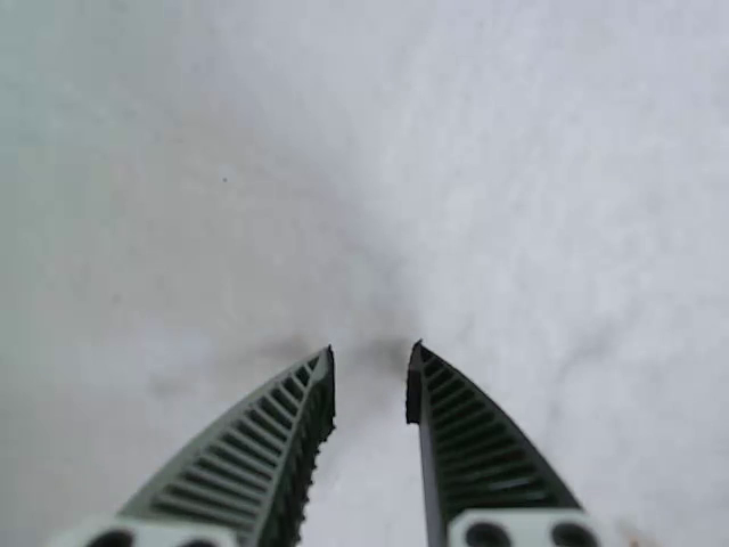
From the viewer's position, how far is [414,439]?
132mm

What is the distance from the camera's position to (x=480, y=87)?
0.396ft

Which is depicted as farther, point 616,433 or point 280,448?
point 616,433

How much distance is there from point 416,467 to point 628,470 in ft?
0.180

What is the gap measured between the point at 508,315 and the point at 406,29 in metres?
0.072

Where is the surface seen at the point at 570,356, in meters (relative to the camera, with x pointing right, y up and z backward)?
(0.052, -0.020, -0.130)

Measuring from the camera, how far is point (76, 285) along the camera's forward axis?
12.6cm

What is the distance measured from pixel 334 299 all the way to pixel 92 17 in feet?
0.280

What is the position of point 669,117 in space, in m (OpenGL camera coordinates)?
(0.072, 0.038, -0.122)

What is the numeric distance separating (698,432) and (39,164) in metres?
0.176

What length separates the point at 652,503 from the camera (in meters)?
0.135

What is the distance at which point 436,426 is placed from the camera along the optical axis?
9.7 centimetres

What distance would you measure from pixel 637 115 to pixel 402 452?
3.94 inches

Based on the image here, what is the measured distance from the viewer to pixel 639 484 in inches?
5.30

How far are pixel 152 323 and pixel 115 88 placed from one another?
5.6cm

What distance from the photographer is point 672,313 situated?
128 millimetres

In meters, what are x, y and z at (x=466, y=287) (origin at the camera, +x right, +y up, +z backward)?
(0.025, -0.003, -0.127)

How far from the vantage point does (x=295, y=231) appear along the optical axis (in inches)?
4.92

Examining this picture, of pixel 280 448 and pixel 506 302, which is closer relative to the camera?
pixel 280 448

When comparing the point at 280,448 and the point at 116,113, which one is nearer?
the point at 280,448

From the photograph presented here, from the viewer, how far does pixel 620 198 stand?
12.4 cm
